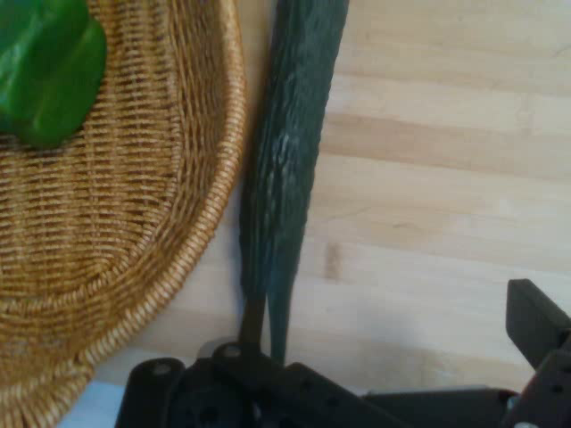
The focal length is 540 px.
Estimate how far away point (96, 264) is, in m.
0.289
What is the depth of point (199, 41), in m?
0.303
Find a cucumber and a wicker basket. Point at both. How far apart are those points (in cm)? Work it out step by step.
Cucumber: pixel (308, 28), depth ≈ 27.3 cm
Wicker basket: pixel (110, 216), depth ≈ 29.4 cm
Offset in the image plane ≈ 14.3 cm
Depth offset = 29.4 - 27.3 = 2.1 cm
Total distance = √(offset in the image plane² + depth offset²) = √(14.3² + 2.1²) = 14.5 cm
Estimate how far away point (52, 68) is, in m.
0.264
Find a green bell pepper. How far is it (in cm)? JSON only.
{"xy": [52, 44], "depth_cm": 26.1}
